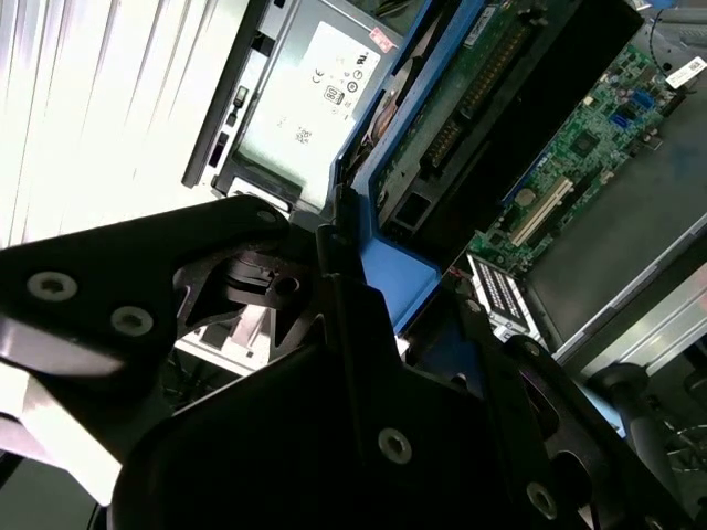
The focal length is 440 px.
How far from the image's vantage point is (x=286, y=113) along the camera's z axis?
0.292 metres

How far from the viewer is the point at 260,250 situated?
4.12 inches

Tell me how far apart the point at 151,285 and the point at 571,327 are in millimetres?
377

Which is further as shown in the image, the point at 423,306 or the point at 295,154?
the point at 295,154

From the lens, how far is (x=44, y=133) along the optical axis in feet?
1.540

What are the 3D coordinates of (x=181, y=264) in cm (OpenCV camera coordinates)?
(-3.3, 0.0, 8.4)

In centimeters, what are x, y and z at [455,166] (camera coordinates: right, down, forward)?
(2.8, -2.6, 11.9)

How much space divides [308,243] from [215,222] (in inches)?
1.11

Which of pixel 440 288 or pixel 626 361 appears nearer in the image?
pixel 440 288

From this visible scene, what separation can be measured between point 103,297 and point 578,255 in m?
0.444

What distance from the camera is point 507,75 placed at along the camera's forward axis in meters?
0.107

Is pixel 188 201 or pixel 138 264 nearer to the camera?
pixel 138 264

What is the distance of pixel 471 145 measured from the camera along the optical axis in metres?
0.115

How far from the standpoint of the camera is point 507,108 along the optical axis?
10.8 cm

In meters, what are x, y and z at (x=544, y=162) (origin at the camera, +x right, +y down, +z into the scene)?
(0.196, -0.102, 0.443)

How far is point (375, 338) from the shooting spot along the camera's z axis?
0.085 meters

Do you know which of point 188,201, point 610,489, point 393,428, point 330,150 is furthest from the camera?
point 188,201

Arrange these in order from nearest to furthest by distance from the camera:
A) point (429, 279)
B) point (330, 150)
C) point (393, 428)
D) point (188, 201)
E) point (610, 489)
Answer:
1. point (393, 428)
2. point (610, 489)
3. point (429, 279)
4. point (330, 150)
5. point (188, 201)

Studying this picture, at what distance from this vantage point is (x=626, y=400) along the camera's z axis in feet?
1.912

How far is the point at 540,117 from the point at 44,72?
0.511 meters

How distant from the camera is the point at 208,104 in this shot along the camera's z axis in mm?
279

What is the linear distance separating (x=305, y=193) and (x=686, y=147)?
32.8cm

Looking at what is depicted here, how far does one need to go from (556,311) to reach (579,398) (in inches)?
12.95
